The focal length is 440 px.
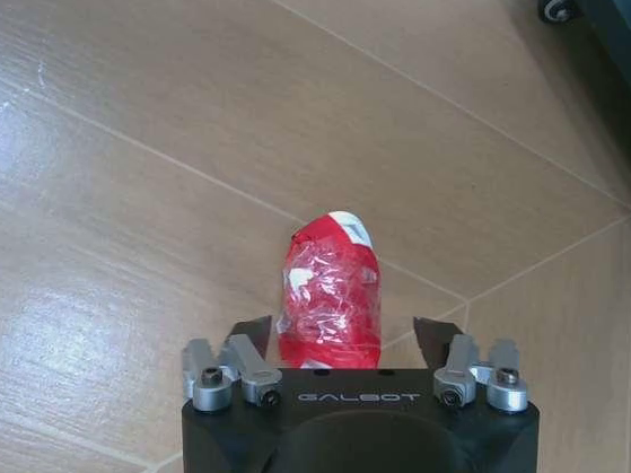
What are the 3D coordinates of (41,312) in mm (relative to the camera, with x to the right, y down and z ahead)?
(-129, 36, 209)

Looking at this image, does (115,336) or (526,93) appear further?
(526,93)

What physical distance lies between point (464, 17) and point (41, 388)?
384 mm

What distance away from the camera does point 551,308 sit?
0.303 meters

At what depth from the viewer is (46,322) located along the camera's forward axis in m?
0.208

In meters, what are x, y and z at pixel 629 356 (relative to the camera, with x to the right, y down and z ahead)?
(0.227, 0.087, 0.314)

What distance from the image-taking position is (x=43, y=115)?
0.760ft

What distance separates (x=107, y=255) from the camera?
22.3 cm

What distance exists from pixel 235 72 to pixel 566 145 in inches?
10.53

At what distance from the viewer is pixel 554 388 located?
0.286 meters

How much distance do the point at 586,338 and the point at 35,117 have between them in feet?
1.215

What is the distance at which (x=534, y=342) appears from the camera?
0.954 ft

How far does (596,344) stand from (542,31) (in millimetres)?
272

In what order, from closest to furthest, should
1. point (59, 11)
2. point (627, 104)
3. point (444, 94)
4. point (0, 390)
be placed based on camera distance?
point (0, 390) < point (59, 11) < point (444, 94) < point (627, 104)

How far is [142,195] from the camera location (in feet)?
0.776

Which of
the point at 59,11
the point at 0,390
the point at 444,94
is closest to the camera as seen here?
the point at 0,390

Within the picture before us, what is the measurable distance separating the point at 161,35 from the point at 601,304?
0.351 metres

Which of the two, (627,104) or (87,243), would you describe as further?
(627,104)

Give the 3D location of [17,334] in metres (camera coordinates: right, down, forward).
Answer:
(-0.137, 0.045, 0.204)

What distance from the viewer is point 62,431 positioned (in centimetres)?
19.9

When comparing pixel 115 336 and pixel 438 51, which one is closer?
pixel 115 336

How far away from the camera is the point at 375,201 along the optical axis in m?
0.281

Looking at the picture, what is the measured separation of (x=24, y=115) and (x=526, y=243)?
321 mm
